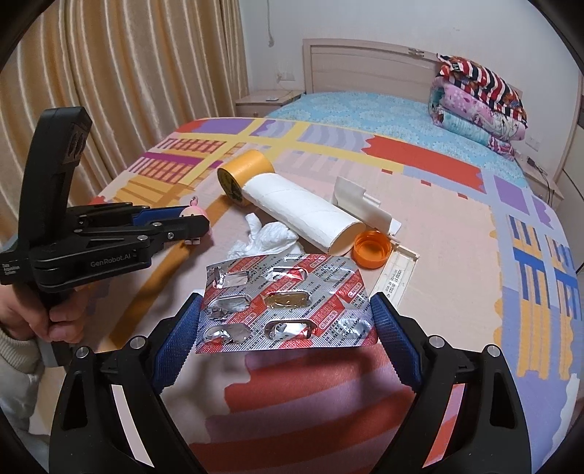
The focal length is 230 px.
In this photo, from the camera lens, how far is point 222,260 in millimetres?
188

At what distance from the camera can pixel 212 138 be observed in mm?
357

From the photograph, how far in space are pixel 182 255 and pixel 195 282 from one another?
37mm

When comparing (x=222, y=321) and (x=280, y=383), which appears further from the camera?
(x=280, y=383)

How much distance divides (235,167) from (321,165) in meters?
0.112

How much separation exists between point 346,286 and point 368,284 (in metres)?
0.053

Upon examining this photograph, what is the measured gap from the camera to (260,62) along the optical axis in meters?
1.621

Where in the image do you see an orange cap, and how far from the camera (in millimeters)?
(372, 250), 170 millimeters

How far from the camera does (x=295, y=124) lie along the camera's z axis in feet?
1.140

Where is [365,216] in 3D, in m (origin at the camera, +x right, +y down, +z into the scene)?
(0.055, -0.016, 0.163)

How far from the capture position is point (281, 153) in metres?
0.291

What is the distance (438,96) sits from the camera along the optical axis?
1043mm

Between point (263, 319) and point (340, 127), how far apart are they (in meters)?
0.332

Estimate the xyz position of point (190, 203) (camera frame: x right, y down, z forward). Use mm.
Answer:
(-118, -40, 241)

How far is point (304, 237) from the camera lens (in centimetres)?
16.0

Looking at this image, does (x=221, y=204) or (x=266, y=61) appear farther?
(x=266, y=61)

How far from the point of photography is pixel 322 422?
0.333ft

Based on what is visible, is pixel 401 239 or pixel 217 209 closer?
pixel 401 239

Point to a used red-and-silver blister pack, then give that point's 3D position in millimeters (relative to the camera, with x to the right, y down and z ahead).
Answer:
(285, 303), at (-3, 31, 104)

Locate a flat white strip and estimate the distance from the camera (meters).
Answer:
[398, 277], 0.159 meters
